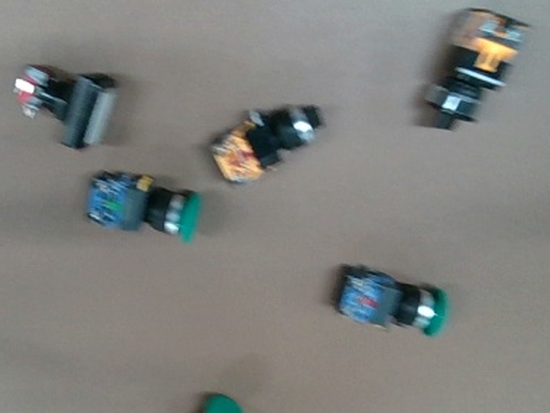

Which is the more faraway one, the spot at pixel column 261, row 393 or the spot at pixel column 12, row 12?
The spot at pixel column 261, row 393.
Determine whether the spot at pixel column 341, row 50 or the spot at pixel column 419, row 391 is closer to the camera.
The spot at pixel column 341, row 50.
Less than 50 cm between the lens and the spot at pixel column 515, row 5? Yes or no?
Yes.
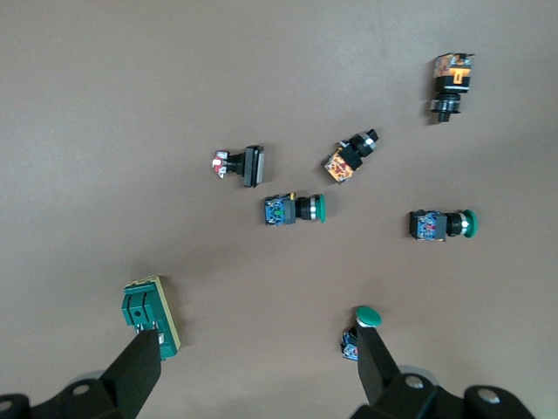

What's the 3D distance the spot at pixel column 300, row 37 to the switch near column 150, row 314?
40.4 cm.
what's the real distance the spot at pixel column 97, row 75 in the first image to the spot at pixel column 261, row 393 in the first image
29.3 cm.
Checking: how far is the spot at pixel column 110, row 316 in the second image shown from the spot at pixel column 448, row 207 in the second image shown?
51.7 cm.
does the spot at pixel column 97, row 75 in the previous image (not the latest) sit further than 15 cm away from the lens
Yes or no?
Yes.
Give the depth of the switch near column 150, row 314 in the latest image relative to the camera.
45.3 cm.
